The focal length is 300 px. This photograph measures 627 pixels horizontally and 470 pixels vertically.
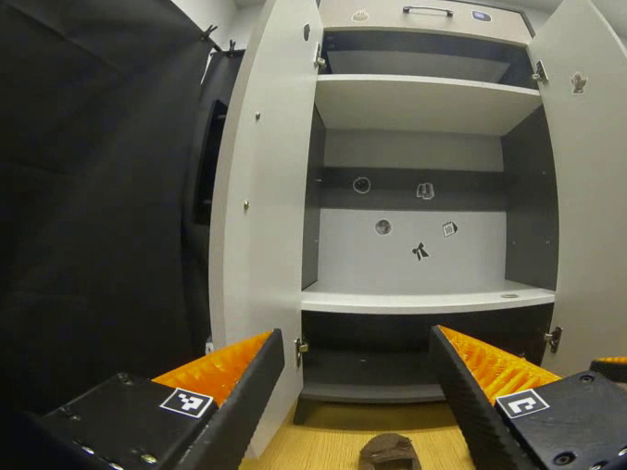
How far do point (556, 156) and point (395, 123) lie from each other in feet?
1.28

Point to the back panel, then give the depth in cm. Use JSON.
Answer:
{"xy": [415, 236], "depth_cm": 75.3}

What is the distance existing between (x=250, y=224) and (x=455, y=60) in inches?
25.81

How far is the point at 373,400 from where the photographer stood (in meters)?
0.44

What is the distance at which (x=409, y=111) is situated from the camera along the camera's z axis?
0.58 metres

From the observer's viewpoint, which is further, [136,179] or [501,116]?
[136,179]

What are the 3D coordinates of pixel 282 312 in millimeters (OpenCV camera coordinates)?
(-43, 117, 385)

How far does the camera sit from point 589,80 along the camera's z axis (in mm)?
251

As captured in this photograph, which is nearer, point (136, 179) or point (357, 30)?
point (357, 30)

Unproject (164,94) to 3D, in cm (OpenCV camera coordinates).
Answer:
(-60.2, -57.1, 91.5)

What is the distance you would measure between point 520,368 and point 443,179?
0.72m

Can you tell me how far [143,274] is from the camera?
36.00 inches

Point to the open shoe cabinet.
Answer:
(424, 296)

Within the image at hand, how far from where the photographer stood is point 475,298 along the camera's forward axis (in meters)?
0.47

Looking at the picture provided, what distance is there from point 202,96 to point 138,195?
548mm

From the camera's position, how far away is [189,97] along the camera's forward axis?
102.1cm

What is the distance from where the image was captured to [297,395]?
0.46 m

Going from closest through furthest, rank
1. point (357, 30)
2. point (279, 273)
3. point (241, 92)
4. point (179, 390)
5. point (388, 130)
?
point (179, 390), point (241, 92), point (279, 273), point (357, 30), point (388, 130)

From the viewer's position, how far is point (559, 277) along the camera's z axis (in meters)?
0.41
